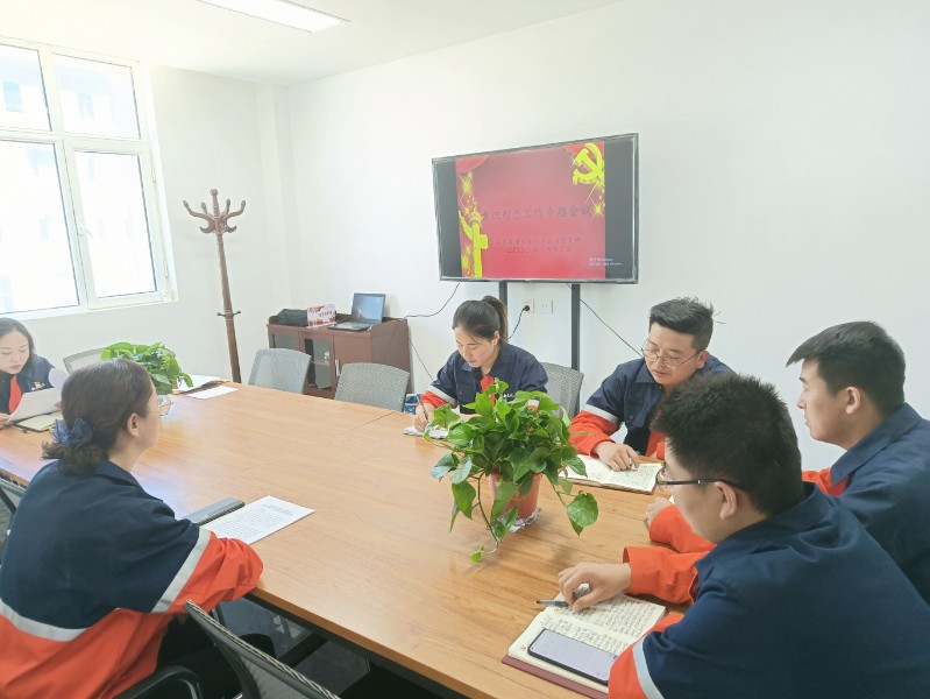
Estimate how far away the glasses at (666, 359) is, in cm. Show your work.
Edges: (643, 349), (695, 355)
Real size ≈ 16.0 cm
Apparent size = √((695 − 643)² + (355 − 349)²) = 52 px
Focal length ≈ 620 px
Depth = focal length × real size / apparent size = 620 × 16.0 / 52 = 190.8 cm
